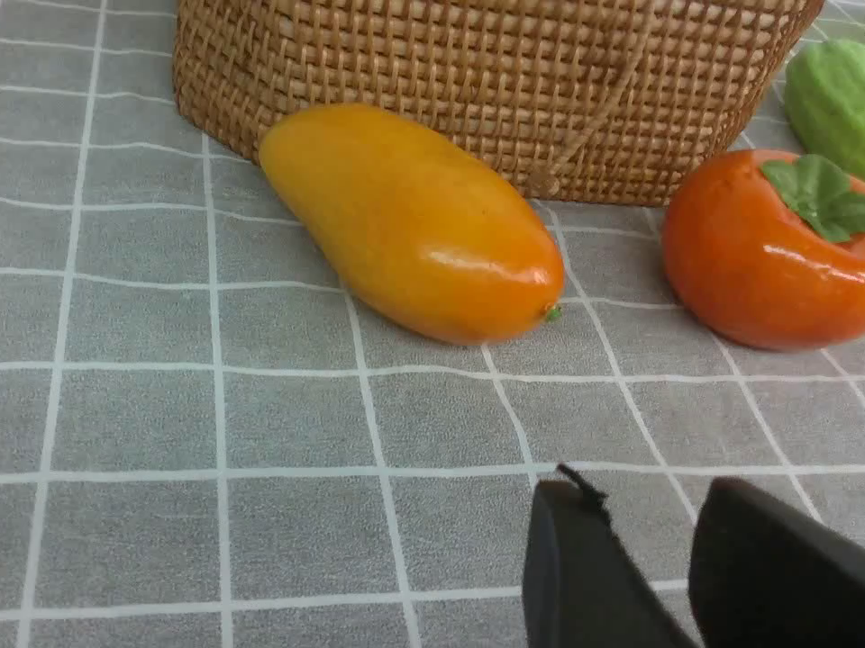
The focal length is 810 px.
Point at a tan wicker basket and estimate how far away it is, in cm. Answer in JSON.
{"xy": [468, 82], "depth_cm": 31.1}
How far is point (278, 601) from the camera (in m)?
0.222
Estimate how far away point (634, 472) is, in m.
0.284
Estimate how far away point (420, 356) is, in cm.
30.1
